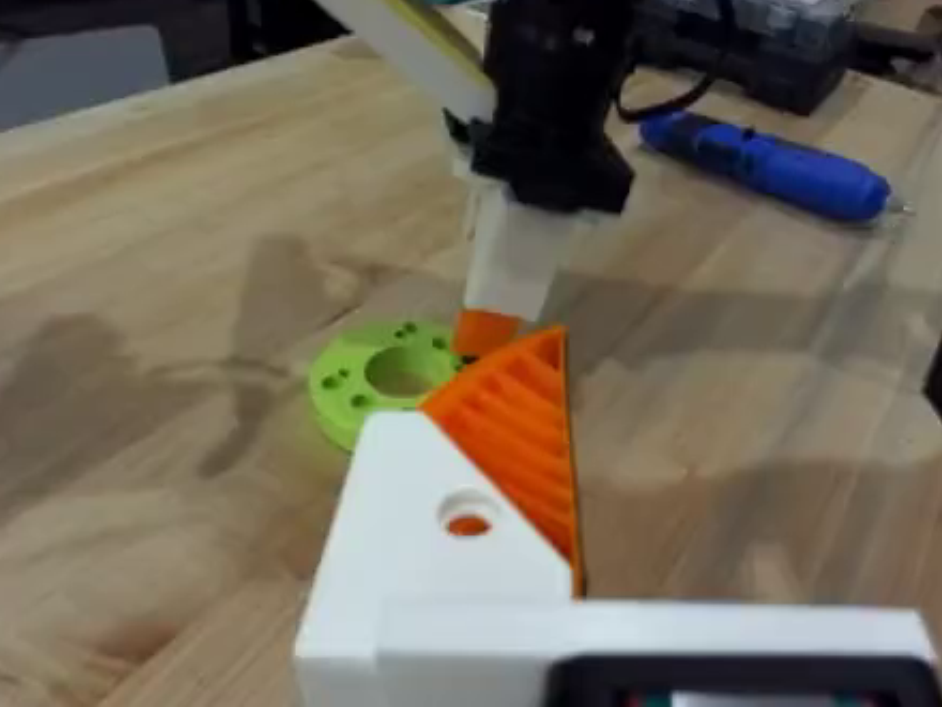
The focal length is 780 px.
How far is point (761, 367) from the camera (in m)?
0.457
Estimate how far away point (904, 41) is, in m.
1.302
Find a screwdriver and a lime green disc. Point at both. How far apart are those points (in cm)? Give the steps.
Screwdriver: pixel (791, 172), depth ≈ 60.7 cm
Lime green disc: pixel (386, 363), depth ≈ 39.6 cm
Difference in the image plane ≈ 30.1 cm
Depth difference = 60.7 - 39.6 = 21.1 cm
Straight-line distance = √(difference in the image plane² + depth difference²) = √(30.1² + 21.1²) = 36.8 cm
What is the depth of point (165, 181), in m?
0.528
